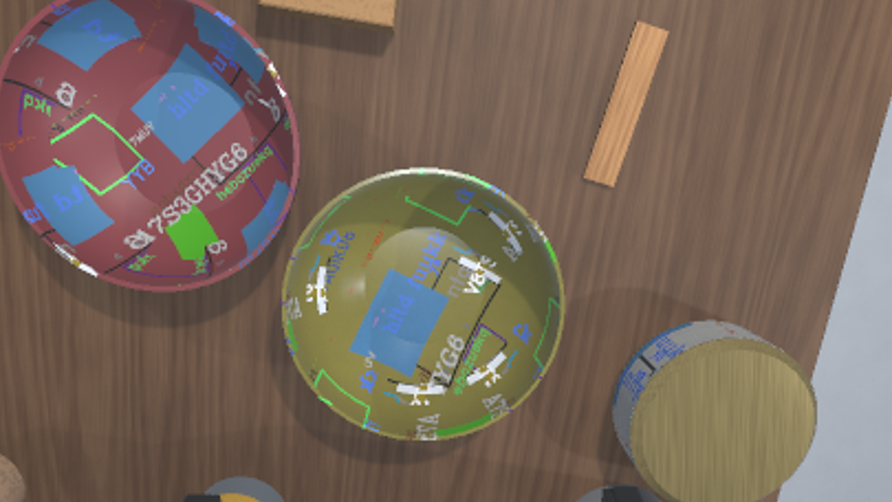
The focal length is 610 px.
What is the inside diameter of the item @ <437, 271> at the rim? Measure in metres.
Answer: 0.107 m
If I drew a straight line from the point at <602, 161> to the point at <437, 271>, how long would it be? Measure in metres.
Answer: 0.088 m
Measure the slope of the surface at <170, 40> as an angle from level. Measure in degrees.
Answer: 42 deg
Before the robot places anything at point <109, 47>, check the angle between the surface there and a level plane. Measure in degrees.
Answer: 46 deg
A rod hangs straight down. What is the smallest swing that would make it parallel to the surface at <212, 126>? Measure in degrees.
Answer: 90 deg
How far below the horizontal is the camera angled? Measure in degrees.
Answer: 80 deg
